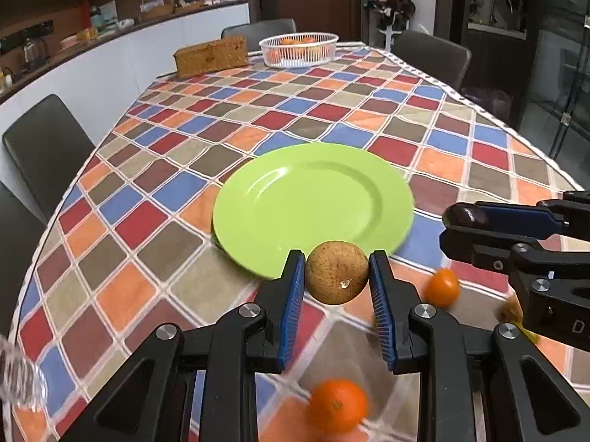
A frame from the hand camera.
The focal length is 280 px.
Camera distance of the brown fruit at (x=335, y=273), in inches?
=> Looks like 4.4 inches.
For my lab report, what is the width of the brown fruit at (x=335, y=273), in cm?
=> About 2.7 centimetres, judging by the image.
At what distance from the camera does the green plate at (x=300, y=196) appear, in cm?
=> I'd say 32.8 centimetres.
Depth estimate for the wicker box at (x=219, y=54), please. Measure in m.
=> The depth is 0.800 metres.
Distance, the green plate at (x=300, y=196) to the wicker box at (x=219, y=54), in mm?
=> The distance is about 738 millimetres.
